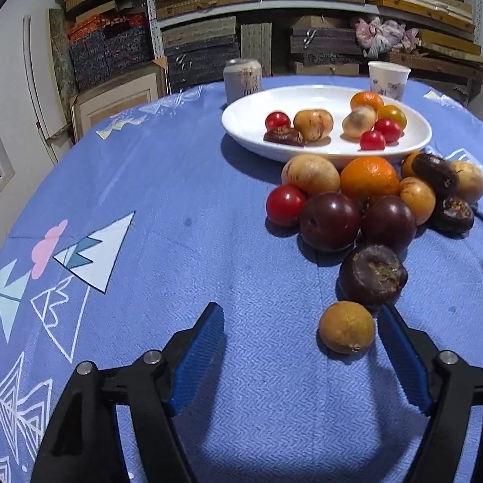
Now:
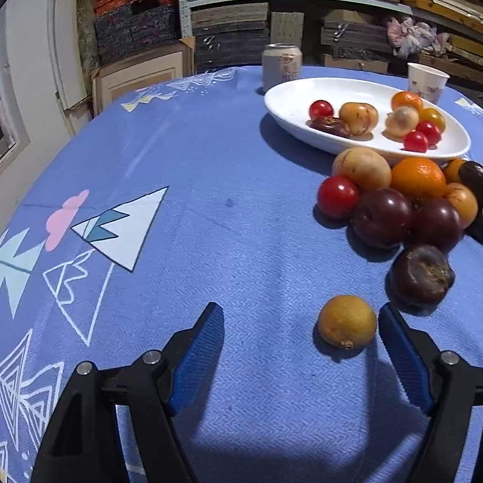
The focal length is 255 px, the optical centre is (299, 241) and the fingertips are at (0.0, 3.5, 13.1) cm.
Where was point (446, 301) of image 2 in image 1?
[404, 300]
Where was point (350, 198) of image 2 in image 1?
[297, 206]
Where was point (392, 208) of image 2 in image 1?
[335, 211]
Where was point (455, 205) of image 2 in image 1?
[406, 200]
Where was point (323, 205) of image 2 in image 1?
[271, 215]
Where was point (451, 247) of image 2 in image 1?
[406, 243]
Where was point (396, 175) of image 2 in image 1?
[344, 177]
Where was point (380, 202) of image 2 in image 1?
[323, 207]
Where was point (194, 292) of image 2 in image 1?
[157, 309]
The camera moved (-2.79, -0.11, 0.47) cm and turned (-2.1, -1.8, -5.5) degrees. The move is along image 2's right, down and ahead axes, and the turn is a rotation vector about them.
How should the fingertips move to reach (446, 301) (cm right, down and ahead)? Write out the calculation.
Match in image 1: (404, 300)
Lens distortion: too large to triangulate
Estimated depth ≈ 14.0 cm
Right of the camera ≈ 9.4 cm
Down from the camera ≈ 3.8 cm
From the fingertips = (right, down, depth) − fingertips = (9.4, 3.8, 14.0) − (0.0, 3.5, 13.1) = (9.4, 0.3, 0.9) cm
Between the fingers? no
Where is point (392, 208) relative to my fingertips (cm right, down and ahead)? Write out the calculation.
Match in image 1: (335, 211)
Lens distortion: too large to triangulate
Estimated depth ≈ 14.4 cm
Right of the camera ≈ 5.5 cm
Down from the camera ≈ -2.0 cm
From the fingertips = (right, down, depth) − fingertips = (5.5, -2.0, 14.4) − (0.0, 3.5, 13.1) = (5.5, -5.5, 1.3) cm
Between the fingers? no
